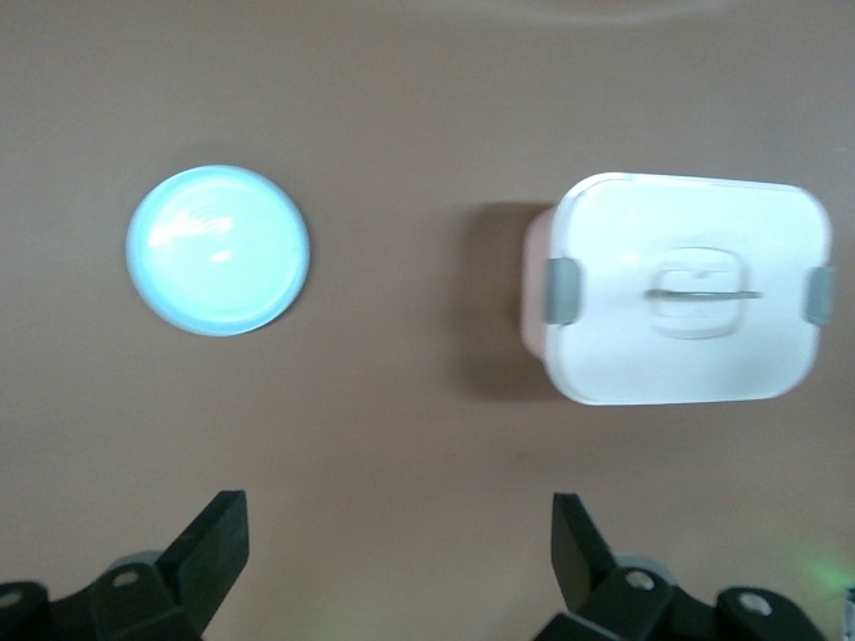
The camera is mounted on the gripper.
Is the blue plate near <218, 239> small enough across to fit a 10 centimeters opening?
nope
